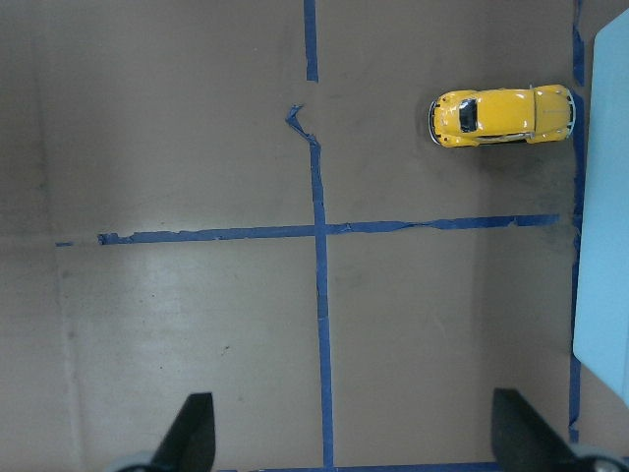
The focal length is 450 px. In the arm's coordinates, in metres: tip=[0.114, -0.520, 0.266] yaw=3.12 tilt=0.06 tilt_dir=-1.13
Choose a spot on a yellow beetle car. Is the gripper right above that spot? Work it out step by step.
Yellow beetle car: at (532, 115)
Going straight down, the gripper lands at: (338, 286)
Offset right in the image: about 0.159 m
Offset up in the image: about 0.144 m
Image right, in the arm's axes = (cos(yaw), sin(yaw)) = (cos(3.12), sin(3.12)) = (-1.000, 0.022)
Image up, in the arm's axes = (-sin(yaw), cos(yaw)) = (-0.022, -1.000)
Move = offset right * image right + offset up * image up = 0.159 * (-1.000, 0.022) + 0.144 * (-0.022, -1.000) = (-0.162, -0.141) m
Goal = tip + move = (0.114, -0.520) + (-0.162, -0.141) = (-0.048, -0.661) m
Length of the move = sqrt((-0.162)^2 + (-0.141)^2) = 0.215 m
Lined up (within 0.02 m)? 0.215 >= 0.02, so no
